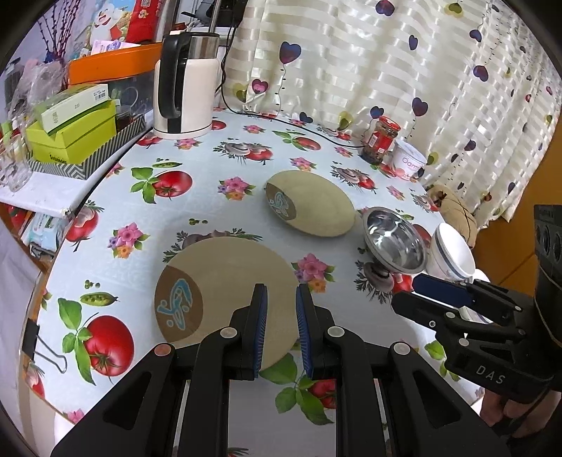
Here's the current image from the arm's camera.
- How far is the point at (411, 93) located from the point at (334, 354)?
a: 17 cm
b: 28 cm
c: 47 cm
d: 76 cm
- d
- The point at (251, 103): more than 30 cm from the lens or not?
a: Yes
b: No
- a
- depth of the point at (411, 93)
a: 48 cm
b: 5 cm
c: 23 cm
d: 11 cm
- a
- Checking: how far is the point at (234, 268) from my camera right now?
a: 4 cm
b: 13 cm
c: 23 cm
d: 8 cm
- c
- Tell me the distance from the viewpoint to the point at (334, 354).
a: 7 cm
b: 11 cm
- a
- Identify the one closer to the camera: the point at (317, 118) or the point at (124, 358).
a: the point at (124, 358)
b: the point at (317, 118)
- a
